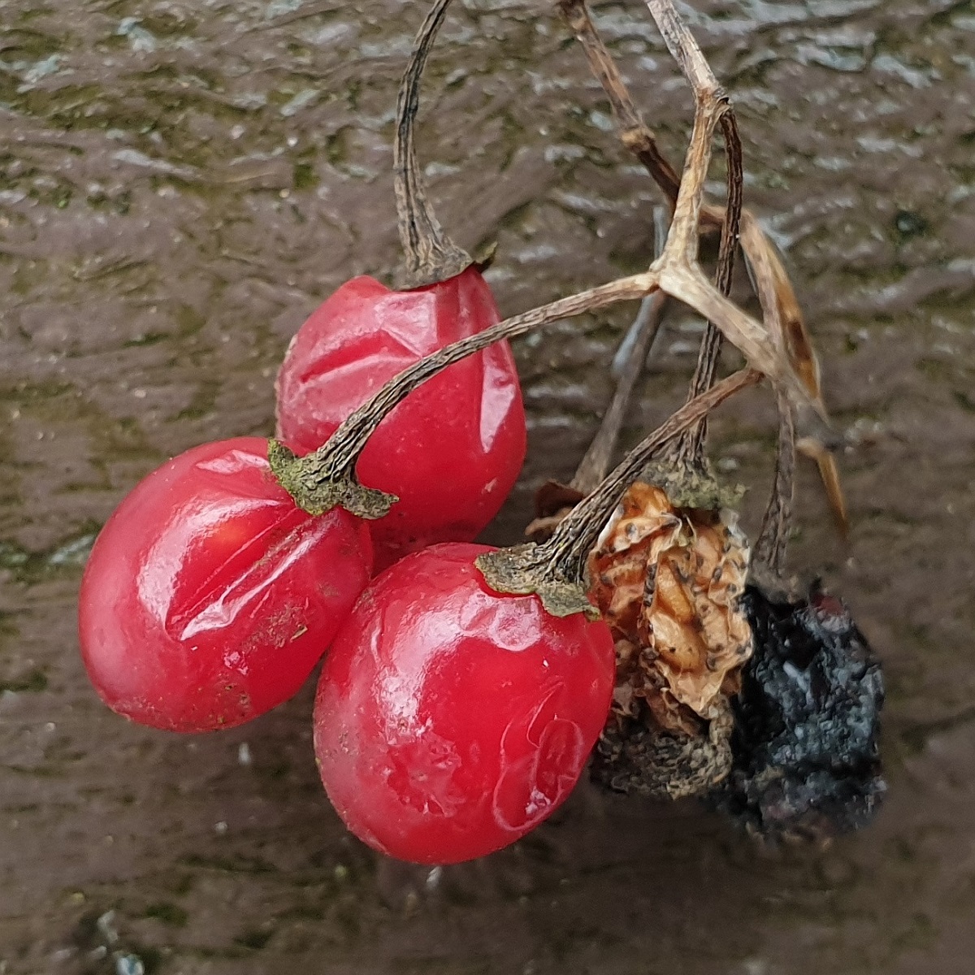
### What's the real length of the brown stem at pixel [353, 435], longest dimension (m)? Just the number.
0.013

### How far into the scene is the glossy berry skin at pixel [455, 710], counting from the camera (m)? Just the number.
0.045

